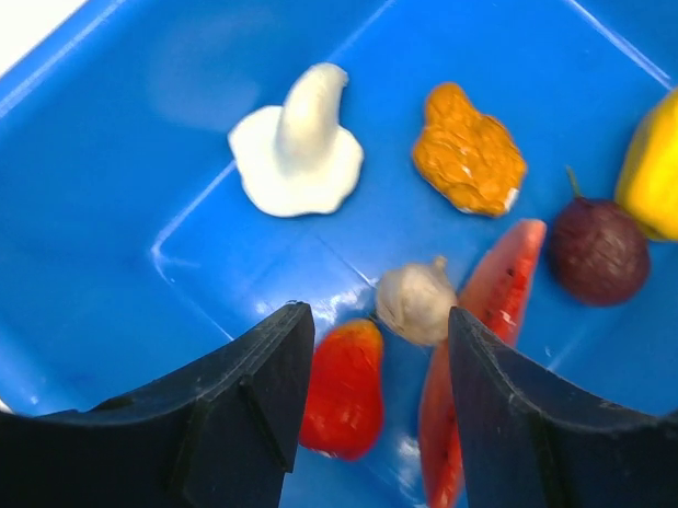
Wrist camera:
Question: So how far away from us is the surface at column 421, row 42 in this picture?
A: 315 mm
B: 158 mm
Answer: A: 315 mm

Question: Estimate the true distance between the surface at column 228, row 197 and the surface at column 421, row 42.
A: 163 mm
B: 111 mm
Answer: A: 163 mm

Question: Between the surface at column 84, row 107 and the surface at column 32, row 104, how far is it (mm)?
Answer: 21 mm.

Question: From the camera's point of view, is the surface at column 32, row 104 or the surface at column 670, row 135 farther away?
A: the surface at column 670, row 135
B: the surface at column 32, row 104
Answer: A: the surface at column 670, row 135

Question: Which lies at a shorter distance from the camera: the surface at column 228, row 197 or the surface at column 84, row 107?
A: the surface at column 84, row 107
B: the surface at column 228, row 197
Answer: A: the surface at column 84, row 107

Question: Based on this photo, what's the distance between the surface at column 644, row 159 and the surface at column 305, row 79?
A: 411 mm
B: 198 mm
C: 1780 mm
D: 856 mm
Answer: B: 198 mm

